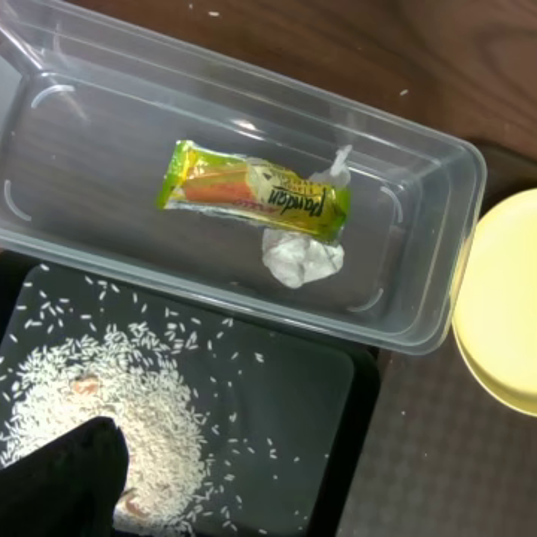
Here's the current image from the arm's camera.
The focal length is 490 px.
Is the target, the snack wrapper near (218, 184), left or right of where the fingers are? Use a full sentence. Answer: To grasp the snack wrapper near (218, 184), the jaws have to slide left.
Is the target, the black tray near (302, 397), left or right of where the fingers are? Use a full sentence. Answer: To grasp the black tray near (302, 397), the jaws have to slide left.
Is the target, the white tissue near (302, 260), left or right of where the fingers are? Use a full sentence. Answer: To grasp the white tissue near (302, 260), the jaws have to slide left.
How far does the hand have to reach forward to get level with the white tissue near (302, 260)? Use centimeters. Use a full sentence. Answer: In the pointing direction, the distance still to close between the jaws and the white tissue near (302, 260) is 24.1 centimeters.
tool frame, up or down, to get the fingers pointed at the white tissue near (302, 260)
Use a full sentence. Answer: In the gripper's own frame, the vertical direction toward the white tissue near (302, 260) is down.
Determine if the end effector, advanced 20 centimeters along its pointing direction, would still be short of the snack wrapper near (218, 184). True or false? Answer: true
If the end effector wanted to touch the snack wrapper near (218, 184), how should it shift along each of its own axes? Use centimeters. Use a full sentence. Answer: The fingertips will meet the snack wrapper near (218, 184) after a gripper-frame move of 7.9 centimeters to the left, 2.3 centimeters down and 25.8 centimeters forward.
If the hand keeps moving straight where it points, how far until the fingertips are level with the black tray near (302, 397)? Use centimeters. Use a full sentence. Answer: The gripper's remaining advance to be level with the black tray near (302, 397) is 22.0 centimeters.
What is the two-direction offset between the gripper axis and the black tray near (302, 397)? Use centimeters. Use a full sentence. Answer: The sideways and vertical offset from the gripper's axis to the black tray near (302, 397) is 2.3 centimeters to the left and 18.0 centimeters down.
